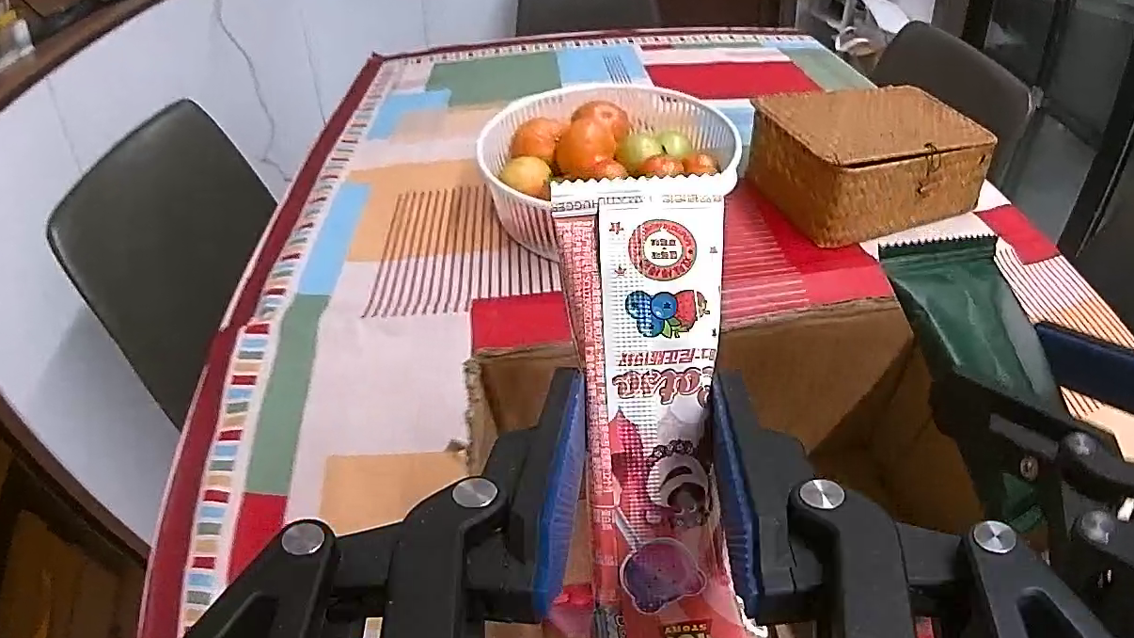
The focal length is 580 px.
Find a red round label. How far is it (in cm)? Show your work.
Pixel: (661, 247)
Edges: (629, 250), (696, 250)
Size in pixels = 696 - 629 = 67 px
Physical size ~ 1.3 cm
Distance = focal length * physical size / size in pixels = 580 * 1.3 / 67 = 11.3 cm
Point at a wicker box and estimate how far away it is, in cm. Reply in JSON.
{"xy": [849, 163], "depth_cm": 47.8}
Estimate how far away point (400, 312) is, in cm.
44.7
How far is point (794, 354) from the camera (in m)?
0.26
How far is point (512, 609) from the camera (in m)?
0.06
